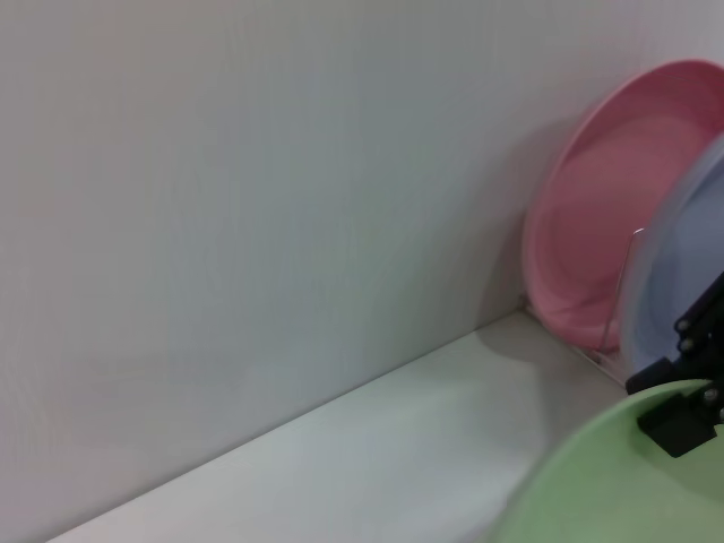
[request] How far is the surface at x=199, y=270 from me, looking through this camera? A rough figure will do. Tell me briefly.
[reply] Somewhere near 358 millimetres.
[request] How far into the scene is the surface at x=399, y=143, counting from the camera? A rough figure will do. Tell me briefly.
[reply] 381 millimetres, roughly.
[request] I'd like the distance from the camera to the surface at x=308, y=510. A rough figure will do. Tell me briefly.
[reply] Close to 405 millimetres.
[request] I'm wondering how far the surface at x=626, y=242 is from the surface at x=199, y=270. A rough figure will do. Tell me briefly.
[reply] Looks like 293 millimetres.
[request] What is the depth value of the surface at x=29, y=480? A rough figure will do. Tell me briefly.
[reply] Around 374 millimetres.
